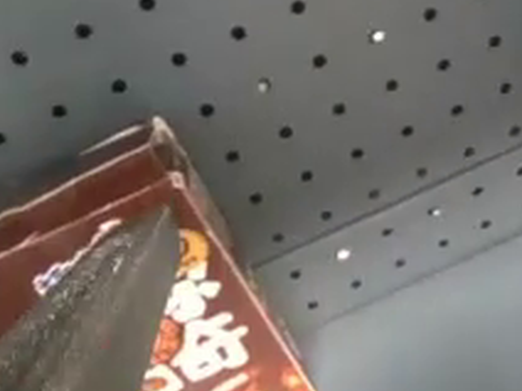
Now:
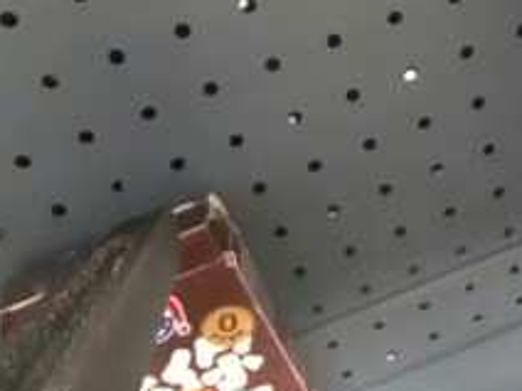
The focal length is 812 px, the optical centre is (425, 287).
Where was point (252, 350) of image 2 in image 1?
[208, 276]
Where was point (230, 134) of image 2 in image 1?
[172, 52]
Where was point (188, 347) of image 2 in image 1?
hidden
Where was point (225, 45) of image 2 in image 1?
out of view
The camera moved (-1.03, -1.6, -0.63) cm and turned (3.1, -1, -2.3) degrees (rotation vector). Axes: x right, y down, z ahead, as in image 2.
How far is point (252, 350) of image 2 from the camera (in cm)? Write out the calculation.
Same point in image 1: (208, 276)
Lens distortion: small
With the camera's turn undone = (208, 276) rotated by (-3.1, 1, 2.3) degrees = (223, 312)
Disparity in y = 312 - 350 = -38 px
Pixels from centre = 312 - 287 = 25 px
Depth = (focal length · move down - pixels from centre · move ahead) / disparity = (812 · (-1.6) - 25 · (-0.63)) / (-38) = (-1299.2 - (-15.75)) / (-38) = -1283.45 / (-38) = 33.8 cm
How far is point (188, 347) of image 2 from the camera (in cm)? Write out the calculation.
Same point in image 1: hidden, so can't triangulate
Depth ≈ 31.3 cm
